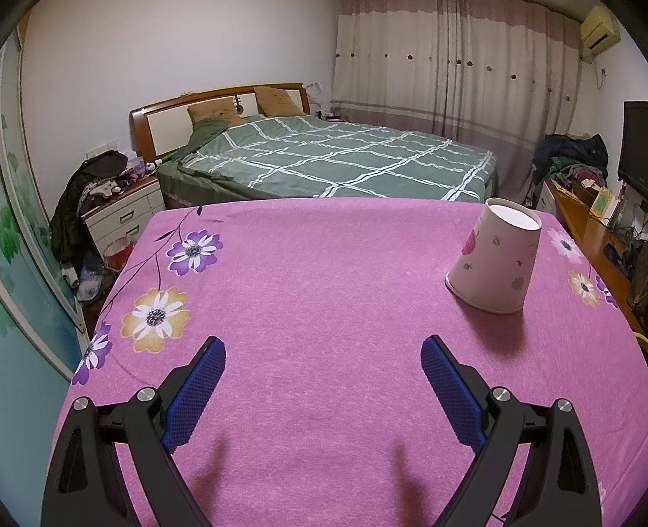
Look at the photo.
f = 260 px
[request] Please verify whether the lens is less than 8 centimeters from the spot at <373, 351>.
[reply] no
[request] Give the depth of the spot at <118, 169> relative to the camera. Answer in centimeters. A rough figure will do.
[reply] About 122 centimeters from the camera.
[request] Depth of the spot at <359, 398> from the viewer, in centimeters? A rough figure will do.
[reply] Estimated at 14 centimeters.
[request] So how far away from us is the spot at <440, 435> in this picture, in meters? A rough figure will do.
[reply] 0.12 meters, roughly.
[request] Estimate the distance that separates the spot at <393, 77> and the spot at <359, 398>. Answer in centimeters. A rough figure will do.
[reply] The distance is about 327 centimeters.
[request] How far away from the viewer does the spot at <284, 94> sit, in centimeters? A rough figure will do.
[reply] Maybe 219 centimeters.
